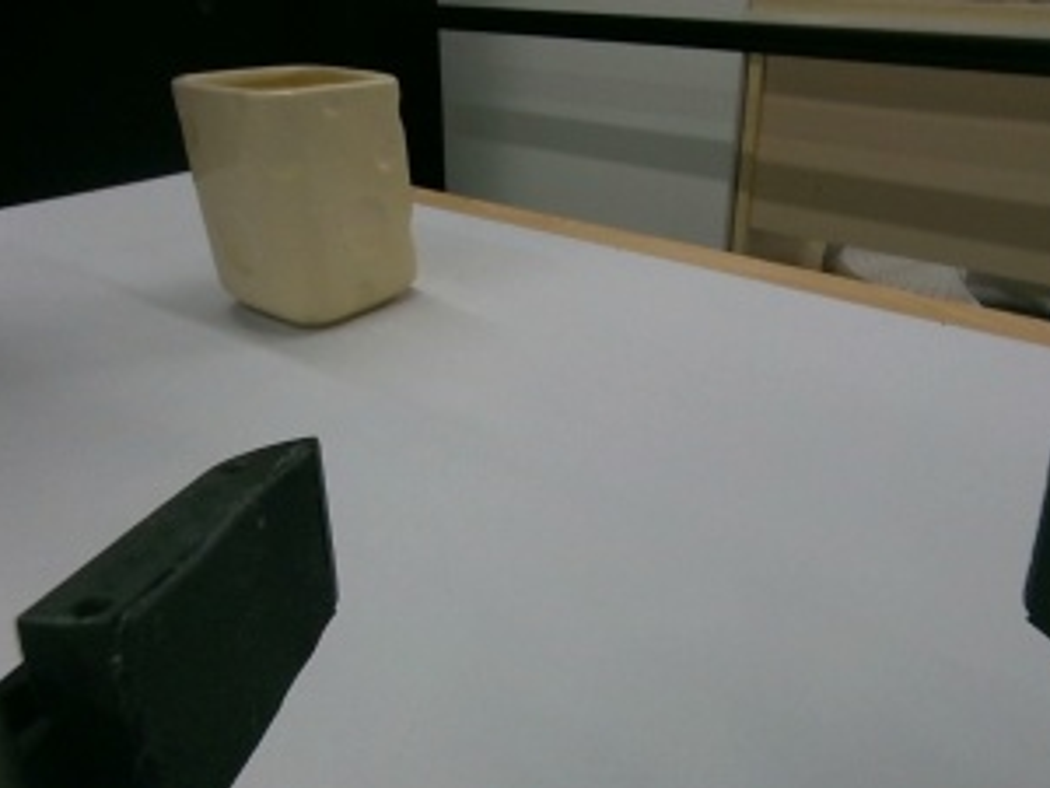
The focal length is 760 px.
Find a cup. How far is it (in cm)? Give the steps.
Position in the image: (295, 141)
Edge pixels: (202, 206), (407, 179)
Size in pixels = √((407 − 202)² + (206 − 179)²) = 207 px
Physical size ≈ 9.7 cm
Depth = focal length × physical size / size in pixels = 760 × 9.7 / 207 = 35.6 cm
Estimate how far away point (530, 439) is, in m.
0.293
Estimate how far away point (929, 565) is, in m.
0.236
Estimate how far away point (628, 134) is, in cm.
157.1
